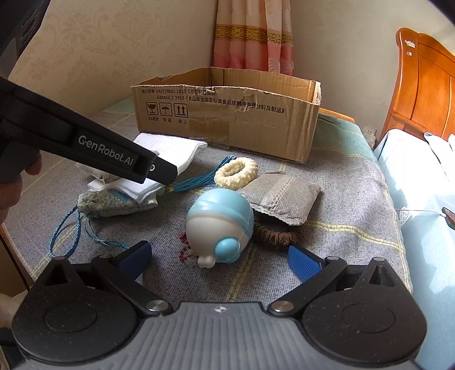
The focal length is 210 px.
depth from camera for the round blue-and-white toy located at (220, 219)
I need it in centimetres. It's 12 cm away.
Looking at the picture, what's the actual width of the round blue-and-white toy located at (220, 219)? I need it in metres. Somewhere near 0.04 m.
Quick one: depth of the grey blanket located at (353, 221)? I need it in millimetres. I'd estimate 167 mm.
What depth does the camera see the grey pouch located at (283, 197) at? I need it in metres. Roughly 0.16 m.
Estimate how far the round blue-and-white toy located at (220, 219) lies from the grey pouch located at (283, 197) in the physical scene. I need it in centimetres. Roughly 6 cm.
